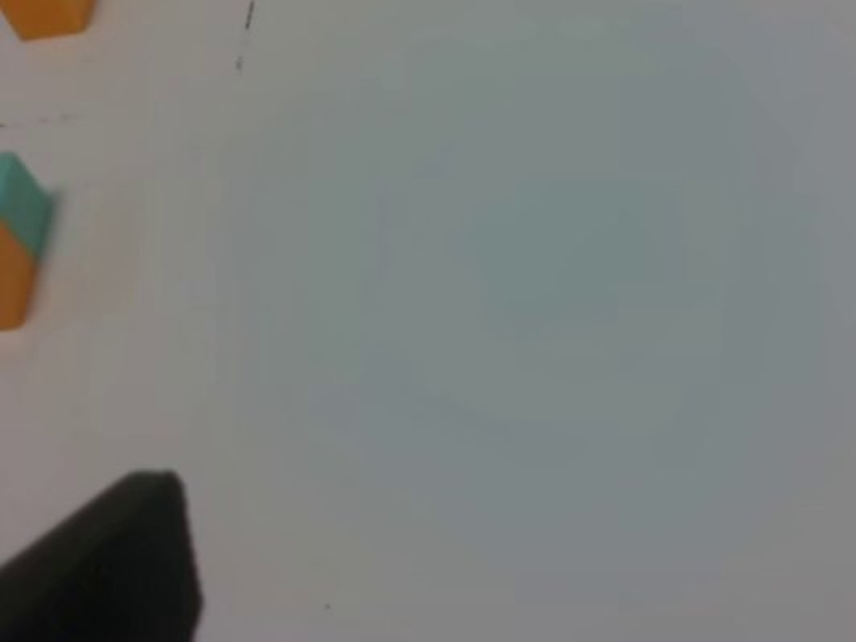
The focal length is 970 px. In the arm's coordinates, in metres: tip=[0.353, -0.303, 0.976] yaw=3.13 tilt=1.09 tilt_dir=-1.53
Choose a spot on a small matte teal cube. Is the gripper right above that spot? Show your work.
Small matte teal cube: pixel (26, 206)
Where the gripper would land: below the image
Offset right in the image ≈ -0.261 m
Offset up in the image ≈ 0.271 m
Image right, in the arm's axes = (cos(yaw), sin(yaw)) = (cos(3.13), sin(3.13)) = (-1.000, 0.012)
Image up, in the arm's axes = (-sin(yaw), cos(yaw)) = (-0.012, -1.000)
Move = offset right × image right + offset up × image up = -0.261 × (-1.000, 0.012) + 0.271 × (-0.012, -1.000) = (0.258, -0.274) m
Goal = tip + move = (0.353, -0.303) + (0.258, -0.274) = (0.611, -0.577) m
Length of the move = √(0.258² + (-0.274)²) = 0.376 m
Lined up (within 0.02 m)? 0.376 ≥ 0.02, so no
